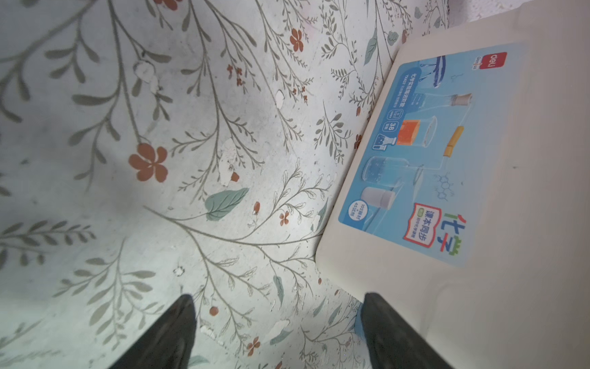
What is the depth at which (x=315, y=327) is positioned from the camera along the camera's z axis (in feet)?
0.877

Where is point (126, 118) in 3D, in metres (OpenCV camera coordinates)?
(-0.077, -0.028, 0.099)

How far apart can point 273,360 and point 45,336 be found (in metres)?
0.181

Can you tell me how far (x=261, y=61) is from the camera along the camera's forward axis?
14.5 cm

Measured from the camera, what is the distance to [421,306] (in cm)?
16.1

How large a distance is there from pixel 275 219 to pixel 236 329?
83 millimetres

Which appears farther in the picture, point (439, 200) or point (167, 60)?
point (439, 200)

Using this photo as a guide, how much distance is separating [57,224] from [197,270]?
7.2 cm

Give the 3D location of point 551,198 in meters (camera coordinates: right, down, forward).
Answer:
(0.149, 0.007, 0.143)

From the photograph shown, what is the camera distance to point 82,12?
0.082 metres

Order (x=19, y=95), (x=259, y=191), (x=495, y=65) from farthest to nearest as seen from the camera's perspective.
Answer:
1. (x=495, y=65)
2. (x=259, y=191)
3. (x=19, y=95)

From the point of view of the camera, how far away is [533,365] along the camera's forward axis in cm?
12.3

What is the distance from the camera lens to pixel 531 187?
151mm

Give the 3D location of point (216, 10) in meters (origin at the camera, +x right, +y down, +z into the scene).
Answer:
(-0.043, -0.088, 0.118)

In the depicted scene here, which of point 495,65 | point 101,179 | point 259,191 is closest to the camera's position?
point 101,179

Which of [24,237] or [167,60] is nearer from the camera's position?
[24,237]

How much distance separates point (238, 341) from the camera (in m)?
0.181

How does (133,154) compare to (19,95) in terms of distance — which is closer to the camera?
(19,95)

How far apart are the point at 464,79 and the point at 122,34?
0.252 m

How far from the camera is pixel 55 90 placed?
0.081 metres

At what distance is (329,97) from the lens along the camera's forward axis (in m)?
0.204

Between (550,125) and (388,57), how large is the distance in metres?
0.165

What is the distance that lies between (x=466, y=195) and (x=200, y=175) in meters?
0.182
